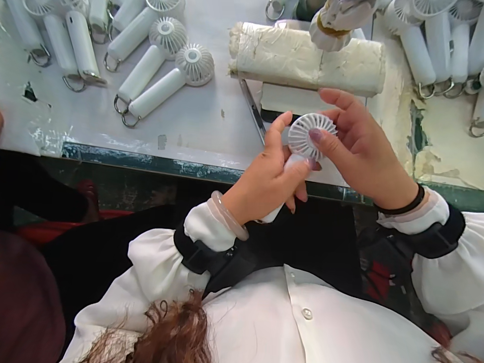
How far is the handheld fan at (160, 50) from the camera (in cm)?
33.0
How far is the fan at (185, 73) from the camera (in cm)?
32.9
